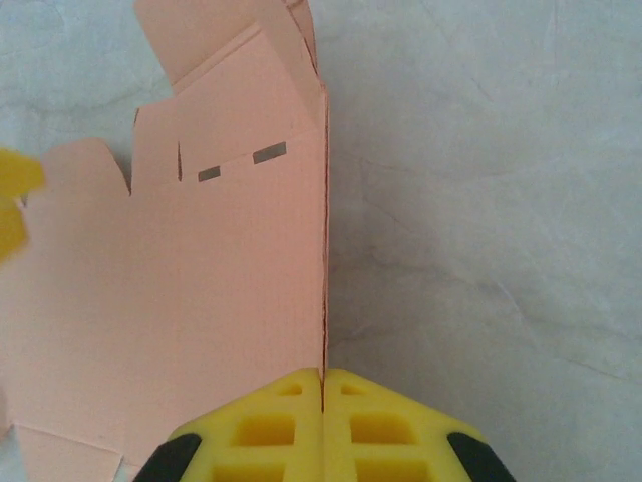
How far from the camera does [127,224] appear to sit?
0.22 m

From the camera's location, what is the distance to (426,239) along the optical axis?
16.0cm

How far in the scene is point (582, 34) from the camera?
147 millimetres

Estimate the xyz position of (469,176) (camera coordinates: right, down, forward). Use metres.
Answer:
(0.061, -0.026, 0.157)

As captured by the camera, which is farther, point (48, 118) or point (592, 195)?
point (48, 118)

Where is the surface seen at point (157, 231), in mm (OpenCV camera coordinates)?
(-84, -6, 208)

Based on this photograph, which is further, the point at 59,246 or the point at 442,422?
the point at 59,246

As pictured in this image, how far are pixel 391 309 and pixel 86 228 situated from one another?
188 mm

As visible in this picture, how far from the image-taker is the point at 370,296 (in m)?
0.17

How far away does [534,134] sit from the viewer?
149 mm

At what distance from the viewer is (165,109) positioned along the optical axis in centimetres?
20.9

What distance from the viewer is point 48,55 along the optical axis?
11.51 inches

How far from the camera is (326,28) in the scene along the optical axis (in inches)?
7.63

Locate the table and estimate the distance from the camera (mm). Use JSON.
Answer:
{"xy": [482, 201], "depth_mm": 154}

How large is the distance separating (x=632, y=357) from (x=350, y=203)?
0.376 ft

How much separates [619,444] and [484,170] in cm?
10.3

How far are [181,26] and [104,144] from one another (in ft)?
0.34

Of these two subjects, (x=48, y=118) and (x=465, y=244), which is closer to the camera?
(x=465, y=244)
